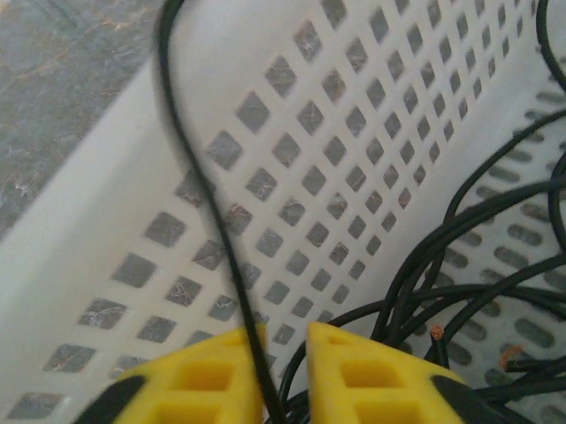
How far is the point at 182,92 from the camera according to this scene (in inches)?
2.60

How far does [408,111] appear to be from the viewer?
106mm

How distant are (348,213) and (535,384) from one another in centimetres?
7.0

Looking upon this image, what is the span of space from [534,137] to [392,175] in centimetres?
6.4

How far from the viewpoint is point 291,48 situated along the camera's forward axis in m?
0.076

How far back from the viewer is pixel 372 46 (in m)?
0.089

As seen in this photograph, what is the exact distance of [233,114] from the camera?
0.073 meters

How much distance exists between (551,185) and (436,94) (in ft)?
0.166

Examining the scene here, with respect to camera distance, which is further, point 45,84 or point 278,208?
point 45,84

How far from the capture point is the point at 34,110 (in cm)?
30.8

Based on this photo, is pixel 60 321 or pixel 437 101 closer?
pixel 60 321

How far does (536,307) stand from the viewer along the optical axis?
0.346ft

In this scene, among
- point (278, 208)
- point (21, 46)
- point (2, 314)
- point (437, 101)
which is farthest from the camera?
point (21, 46)

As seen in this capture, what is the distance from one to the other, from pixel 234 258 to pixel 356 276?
0.051 metres

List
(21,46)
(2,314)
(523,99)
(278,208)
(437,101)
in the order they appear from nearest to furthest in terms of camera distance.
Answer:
(2,314)
(278,208)
(437,101)
(523,99)
(21,46)

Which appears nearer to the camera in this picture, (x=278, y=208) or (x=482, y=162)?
(x=278, y=208)

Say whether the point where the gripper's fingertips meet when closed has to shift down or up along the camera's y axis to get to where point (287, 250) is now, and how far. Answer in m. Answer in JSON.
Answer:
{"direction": "up", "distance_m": 0.024}

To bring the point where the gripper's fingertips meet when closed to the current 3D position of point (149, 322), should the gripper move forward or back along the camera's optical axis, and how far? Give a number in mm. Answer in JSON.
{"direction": "back", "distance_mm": 17}

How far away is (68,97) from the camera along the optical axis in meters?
0.293

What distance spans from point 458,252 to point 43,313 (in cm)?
12.0

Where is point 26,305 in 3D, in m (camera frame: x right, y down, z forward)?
(-0.047, 0.017, 0.062)

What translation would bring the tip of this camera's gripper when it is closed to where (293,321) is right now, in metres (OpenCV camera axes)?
(0.002, 0.000, 0.013)

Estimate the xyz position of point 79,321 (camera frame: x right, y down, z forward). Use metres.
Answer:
(-0.041, 0.022, 0.067)

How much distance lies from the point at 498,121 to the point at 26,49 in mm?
453

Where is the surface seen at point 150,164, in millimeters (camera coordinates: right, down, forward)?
(-26, -9, 66)

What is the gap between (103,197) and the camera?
0.063 m

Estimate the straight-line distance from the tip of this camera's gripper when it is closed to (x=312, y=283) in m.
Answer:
0.019
